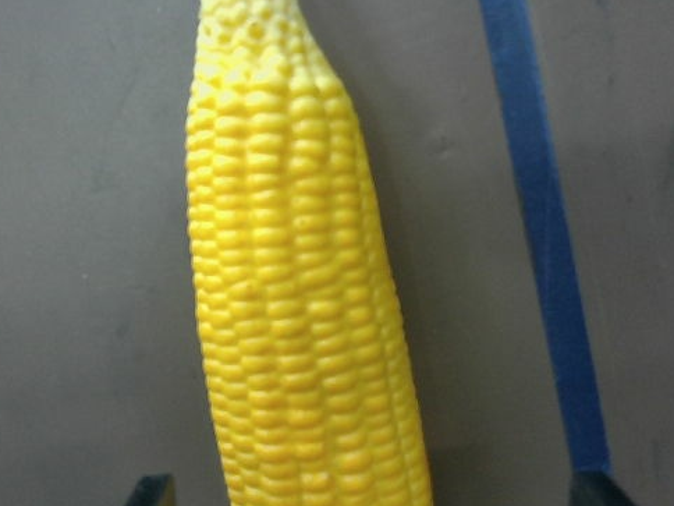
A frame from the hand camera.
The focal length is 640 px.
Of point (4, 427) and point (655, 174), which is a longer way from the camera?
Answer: Point (4, 427).
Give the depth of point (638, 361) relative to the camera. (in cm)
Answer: 16.2 cm.
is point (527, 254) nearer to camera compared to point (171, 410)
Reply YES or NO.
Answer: YES.
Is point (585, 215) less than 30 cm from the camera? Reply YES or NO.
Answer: YES.
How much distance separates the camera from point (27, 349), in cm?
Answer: 19.7 cm.
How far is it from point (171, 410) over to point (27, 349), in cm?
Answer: 5.0 cm.
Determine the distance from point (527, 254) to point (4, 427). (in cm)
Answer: 17.1 cm.
